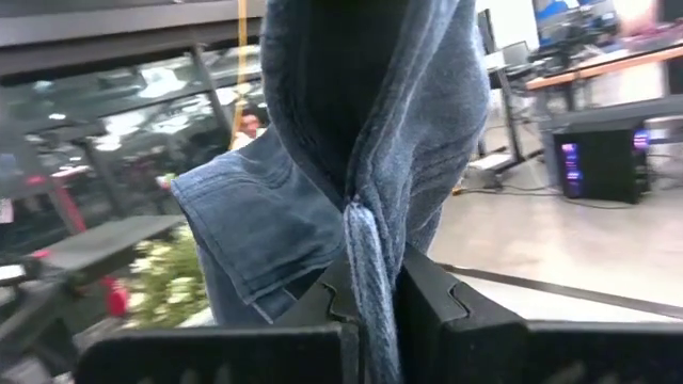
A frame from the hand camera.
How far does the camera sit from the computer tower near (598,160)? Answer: 225.8cm.
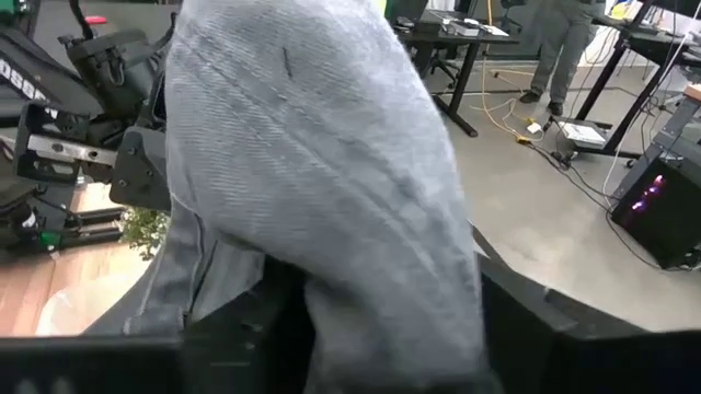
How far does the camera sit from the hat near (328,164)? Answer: 7.2cm.
